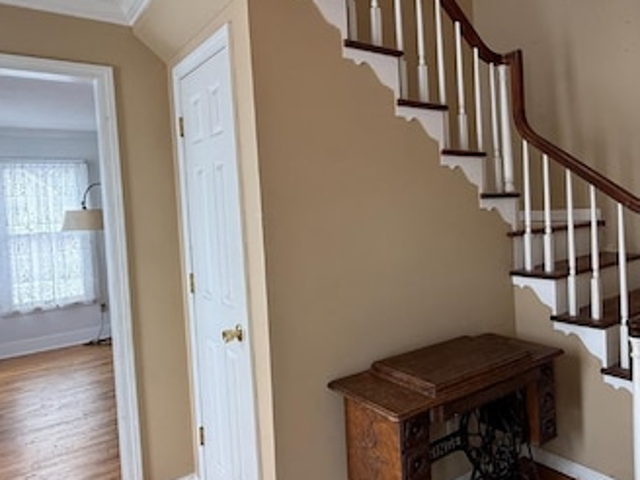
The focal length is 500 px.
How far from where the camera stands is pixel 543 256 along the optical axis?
247 centimetres

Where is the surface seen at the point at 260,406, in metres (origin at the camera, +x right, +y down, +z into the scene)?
(-0.19, 0.62, 2.04)

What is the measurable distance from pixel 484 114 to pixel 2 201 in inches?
218

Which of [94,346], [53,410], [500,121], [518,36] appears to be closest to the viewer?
[500,121]

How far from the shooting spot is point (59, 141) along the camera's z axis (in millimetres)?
6608

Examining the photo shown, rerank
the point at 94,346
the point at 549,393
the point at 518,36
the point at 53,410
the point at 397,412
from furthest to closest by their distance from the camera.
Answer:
the point at 94,346 > the point at 53,410 > the point at 518,36 > the point at 549,393 > the point at 397,412

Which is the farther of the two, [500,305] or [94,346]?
[94,346]

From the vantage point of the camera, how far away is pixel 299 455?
200cm

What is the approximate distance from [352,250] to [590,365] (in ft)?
4.02

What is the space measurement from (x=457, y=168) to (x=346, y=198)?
63cm

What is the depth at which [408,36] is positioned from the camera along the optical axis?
9.17 feet

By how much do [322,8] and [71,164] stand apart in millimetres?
5398

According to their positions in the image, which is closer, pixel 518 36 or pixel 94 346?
pixel 518 36

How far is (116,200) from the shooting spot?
2.69 metres

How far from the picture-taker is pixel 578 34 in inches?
112

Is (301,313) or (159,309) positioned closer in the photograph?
(301,313)

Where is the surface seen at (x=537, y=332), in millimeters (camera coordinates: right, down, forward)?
(1113, 469, 2377)

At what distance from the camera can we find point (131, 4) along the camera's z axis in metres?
2.50

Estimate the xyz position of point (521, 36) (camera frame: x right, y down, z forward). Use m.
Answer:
(1.43, -1.44, 3.21)

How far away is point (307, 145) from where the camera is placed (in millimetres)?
1957

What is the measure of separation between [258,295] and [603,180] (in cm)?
150

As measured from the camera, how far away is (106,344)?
6.47m

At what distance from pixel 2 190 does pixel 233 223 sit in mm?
5102
